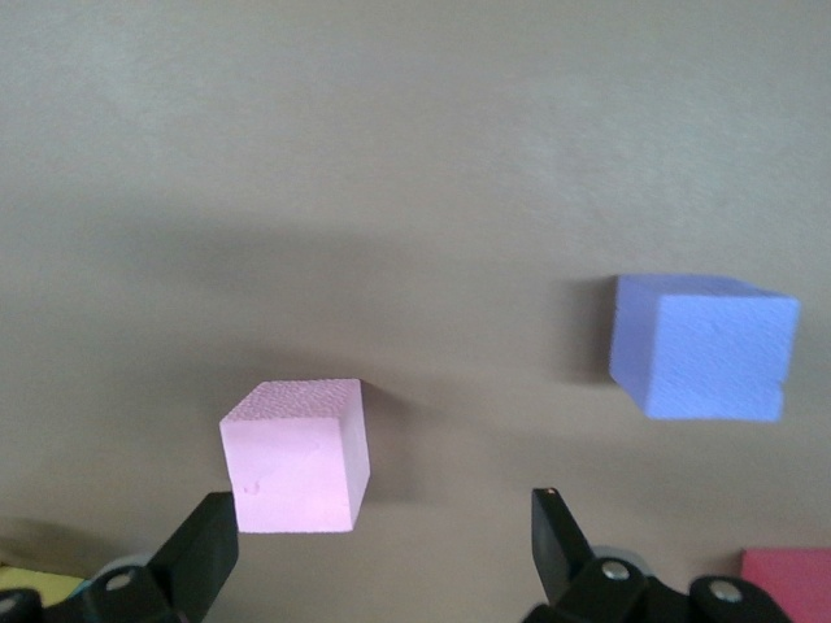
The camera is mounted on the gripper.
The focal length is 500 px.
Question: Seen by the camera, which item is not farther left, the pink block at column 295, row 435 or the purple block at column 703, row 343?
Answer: the purple block

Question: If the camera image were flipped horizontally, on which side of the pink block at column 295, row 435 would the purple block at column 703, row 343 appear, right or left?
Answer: left

